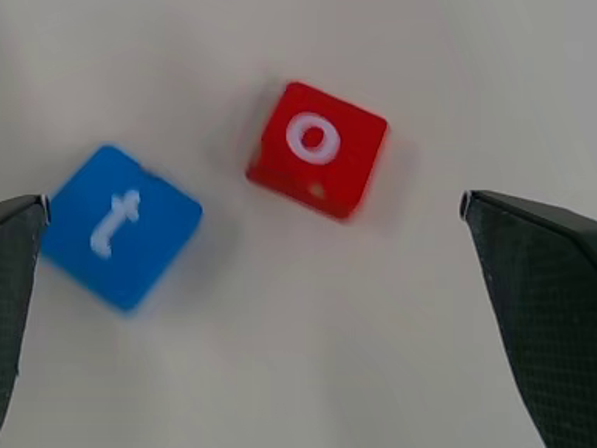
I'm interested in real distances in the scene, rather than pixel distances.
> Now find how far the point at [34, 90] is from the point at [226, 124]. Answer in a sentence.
From the point at [226, 124] to the point at [34, 90] it is 5.8 centimetres.
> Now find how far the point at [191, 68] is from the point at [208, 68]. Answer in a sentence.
From the point at [208, 68] to the point at [191, 68] it is 0.5 centimetres.
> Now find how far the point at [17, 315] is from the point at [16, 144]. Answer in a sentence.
From the point at [16, 144] to the point at [17, 315] it is 9.1 centimetres.
